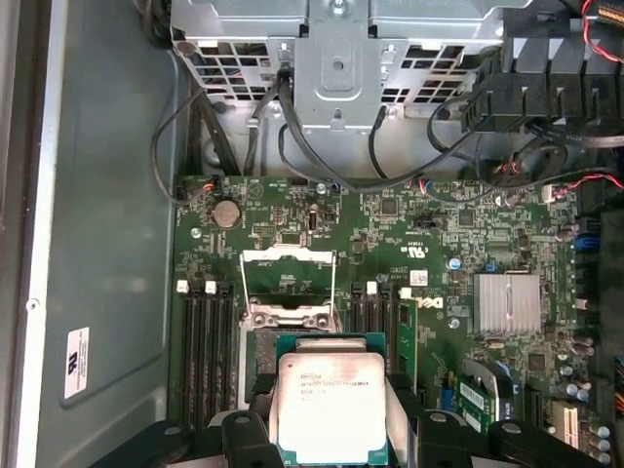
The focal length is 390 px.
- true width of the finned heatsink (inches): 1.8
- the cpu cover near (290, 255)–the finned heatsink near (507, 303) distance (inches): 6.3
